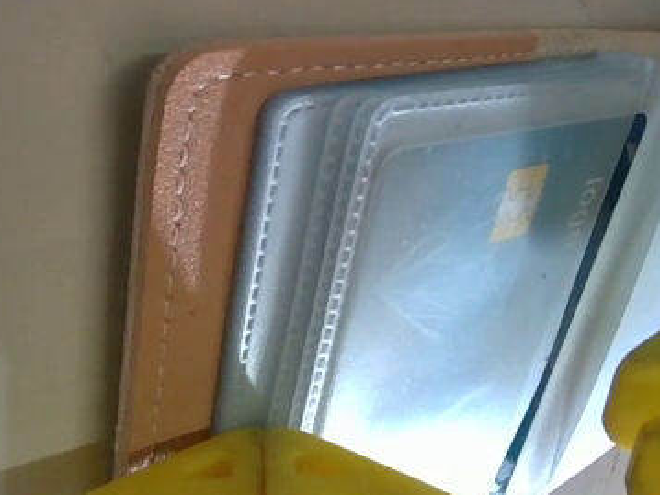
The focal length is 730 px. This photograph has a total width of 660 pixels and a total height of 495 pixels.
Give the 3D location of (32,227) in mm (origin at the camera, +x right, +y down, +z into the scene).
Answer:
(-29, -2, 68)

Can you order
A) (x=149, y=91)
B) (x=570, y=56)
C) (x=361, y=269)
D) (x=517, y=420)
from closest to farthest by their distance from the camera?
1. (x=149, y=91)
2. (x=361, y=269)
3. (x=570, y=56)
4. (x=517, y=420)

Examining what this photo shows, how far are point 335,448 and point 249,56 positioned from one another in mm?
45

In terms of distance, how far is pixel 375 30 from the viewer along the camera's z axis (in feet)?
0.279

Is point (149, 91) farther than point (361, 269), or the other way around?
point (361, 269)

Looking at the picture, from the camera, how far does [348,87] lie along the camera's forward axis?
7.8 cm

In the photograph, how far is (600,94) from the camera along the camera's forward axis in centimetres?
10.8

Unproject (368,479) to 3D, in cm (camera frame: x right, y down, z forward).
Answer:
(0.4, 2.4, 7.8)

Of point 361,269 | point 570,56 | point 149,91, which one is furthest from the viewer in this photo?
point 570,56

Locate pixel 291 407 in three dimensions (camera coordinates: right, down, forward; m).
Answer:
(-0.005, 0.020, 0.093)

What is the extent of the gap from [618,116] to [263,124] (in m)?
0.065

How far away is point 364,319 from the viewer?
93mm

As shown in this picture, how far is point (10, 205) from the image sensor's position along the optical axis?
6.6cm

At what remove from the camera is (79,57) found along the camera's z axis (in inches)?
2.49

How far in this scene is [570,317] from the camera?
0.441ft

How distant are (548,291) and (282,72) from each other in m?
0.069

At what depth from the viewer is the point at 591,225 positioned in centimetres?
12.3

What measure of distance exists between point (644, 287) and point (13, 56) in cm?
13.0

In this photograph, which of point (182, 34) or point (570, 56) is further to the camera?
point (570, 56)

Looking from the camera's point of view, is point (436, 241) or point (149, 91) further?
point (436, 241)

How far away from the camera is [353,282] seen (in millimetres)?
88

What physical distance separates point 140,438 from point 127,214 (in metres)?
0.027

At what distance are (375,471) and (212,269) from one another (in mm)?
28
